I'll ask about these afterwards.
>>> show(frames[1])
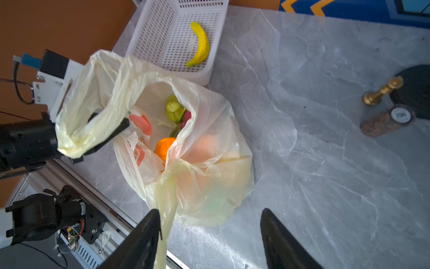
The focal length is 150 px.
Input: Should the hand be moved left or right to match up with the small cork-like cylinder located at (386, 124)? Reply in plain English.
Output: The small cork-like cylinder located at (386, 124) lies to the gripper's right.
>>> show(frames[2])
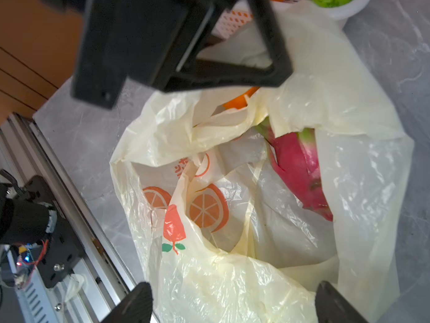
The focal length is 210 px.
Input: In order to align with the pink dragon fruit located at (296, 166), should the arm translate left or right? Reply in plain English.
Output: The side of the gripper that the pink dragon fruit located at (296, 166) is on is the right.
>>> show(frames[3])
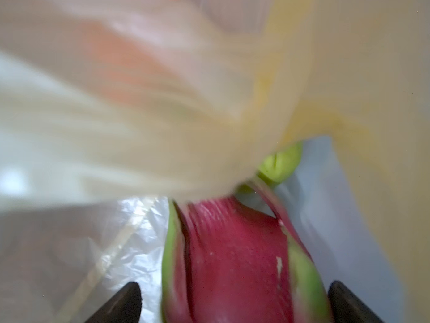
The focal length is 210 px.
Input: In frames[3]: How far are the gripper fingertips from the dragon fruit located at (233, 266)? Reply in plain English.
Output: The distance separating the dragon fruit located at (233, 266) from the fingertips is 1.6 cm.
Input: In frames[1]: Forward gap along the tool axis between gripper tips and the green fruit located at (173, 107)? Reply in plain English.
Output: Along the tool axis, the green fruit located at (173, 107) sits beyond the tool tip by 30.3 cm.
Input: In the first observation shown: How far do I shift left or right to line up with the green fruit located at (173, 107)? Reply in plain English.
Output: The left/right displacement of the green fruit located at (173, 107) relative to the tool tip is 9.6 cm left.
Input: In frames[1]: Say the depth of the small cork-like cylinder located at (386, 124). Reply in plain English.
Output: Seen from the camera, the small cork-like cylinder located at (386, 124) lies at a depth of 28.0 cm.
